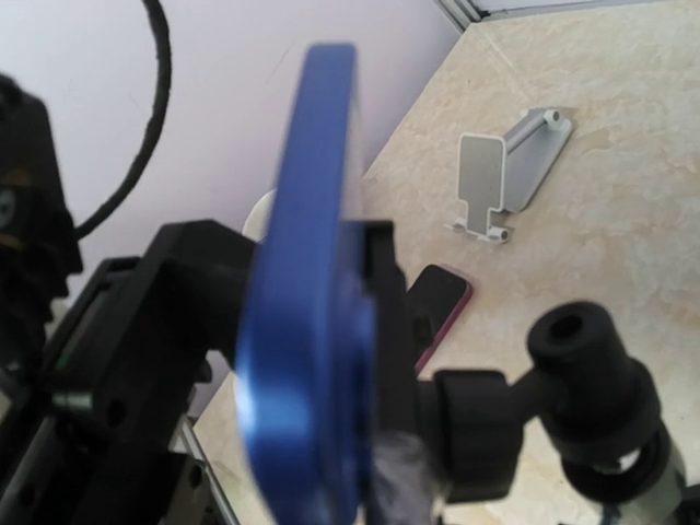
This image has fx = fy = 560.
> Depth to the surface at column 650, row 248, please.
It's 387 millimetres away.
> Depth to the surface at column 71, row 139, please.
It's 616 millimetres away.
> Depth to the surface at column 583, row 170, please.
It's 477 millimetres away.
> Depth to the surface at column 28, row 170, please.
It's 103 millimetres away.
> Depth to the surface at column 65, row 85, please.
It's 596 millimetres away.
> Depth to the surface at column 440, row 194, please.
It's 613 millimetres away.
